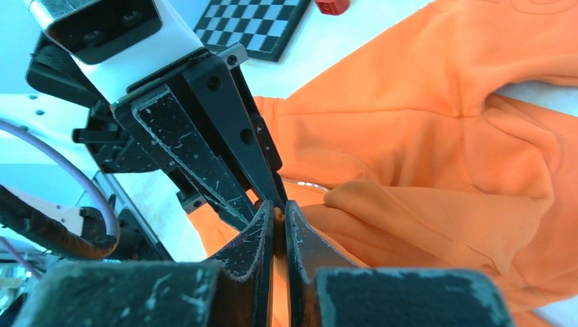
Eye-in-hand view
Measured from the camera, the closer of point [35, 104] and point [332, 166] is point [35, 104].
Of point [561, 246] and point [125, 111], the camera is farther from point [561, 246].
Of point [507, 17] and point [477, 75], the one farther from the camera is point [507, 17].
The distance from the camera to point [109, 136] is 27 cm.
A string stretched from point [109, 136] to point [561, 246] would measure 43 cm.
